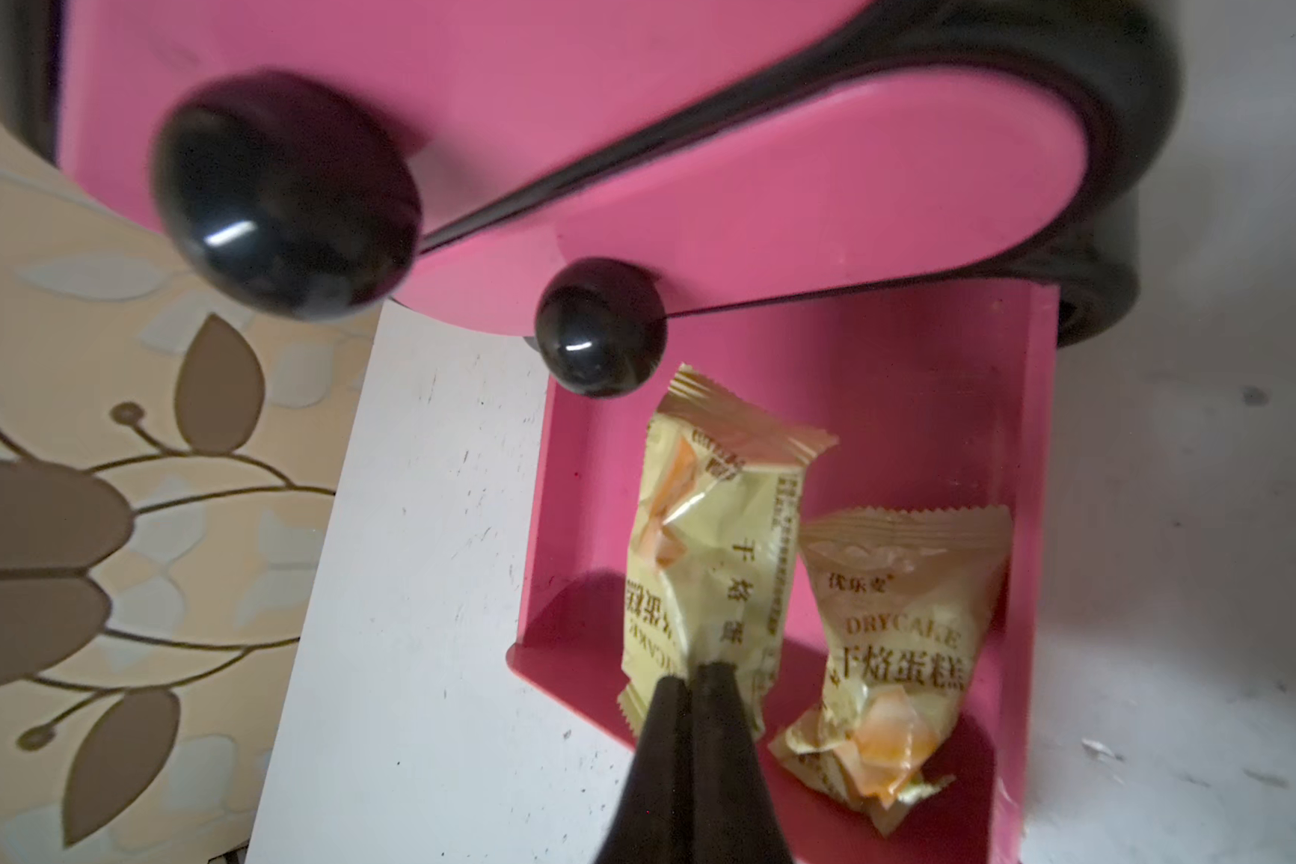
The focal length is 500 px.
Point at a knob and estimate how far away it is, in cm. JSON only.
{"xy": [283, 188], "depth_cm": 6.0}
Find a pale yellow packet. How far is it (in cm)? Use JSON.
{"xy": [906, 574], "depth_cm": 12.5}
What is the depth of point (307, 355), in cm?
48.8
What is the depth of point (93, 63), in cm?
6.7
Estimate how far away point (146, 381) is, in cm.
39.9
